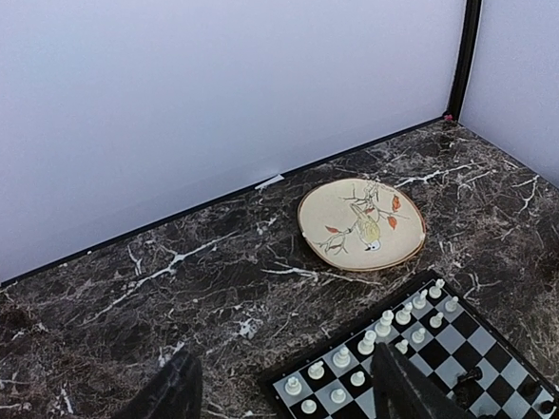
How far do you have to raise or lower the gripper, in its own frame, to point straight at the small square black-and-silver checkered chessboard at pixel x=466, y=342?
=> You'd move 217 mm down.
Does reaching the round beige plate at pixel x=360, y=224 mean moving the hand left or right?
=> I'd say right.
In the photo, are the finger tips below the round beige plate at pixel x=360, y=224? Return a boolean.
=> True.
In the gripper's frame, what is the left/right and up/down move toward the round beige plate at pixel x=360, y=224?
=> Move the gripper 123 mm right and 164 mm down.
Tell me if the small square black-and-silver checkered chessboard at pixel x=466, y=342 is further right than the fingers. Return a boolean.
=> True
